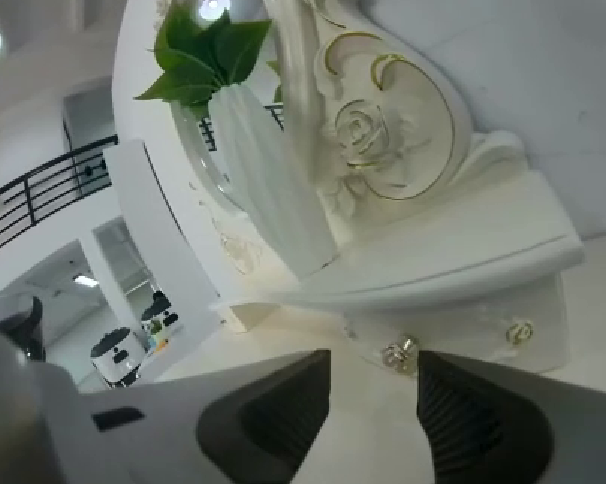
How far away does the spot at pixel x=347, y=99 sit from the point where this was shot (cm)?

It's about 20.3 cm away.

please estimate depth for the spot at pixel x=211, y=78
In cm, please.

It's roughly 20.9 cm from the lens.

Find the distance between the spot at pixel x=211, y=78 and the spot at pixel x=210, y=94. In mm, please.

19 mm or so.

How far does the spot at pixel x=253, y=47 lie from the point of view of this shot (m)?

Estimated at 0.218 m.

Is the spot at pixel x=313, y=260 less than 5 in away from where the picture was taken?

no

